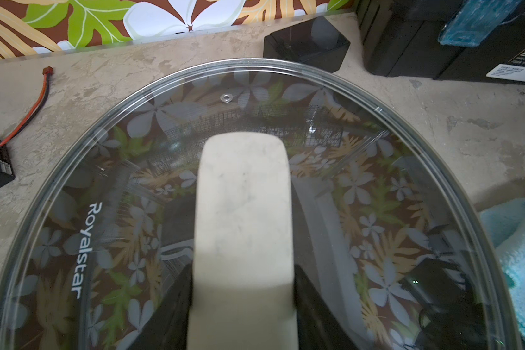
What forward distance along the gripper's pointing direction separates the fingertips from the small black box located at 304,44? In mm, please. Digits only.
267
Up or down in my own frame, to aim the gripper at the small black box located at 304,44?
up
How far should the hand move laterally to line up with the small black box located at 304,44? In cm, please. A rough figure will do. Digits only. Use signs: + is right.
8
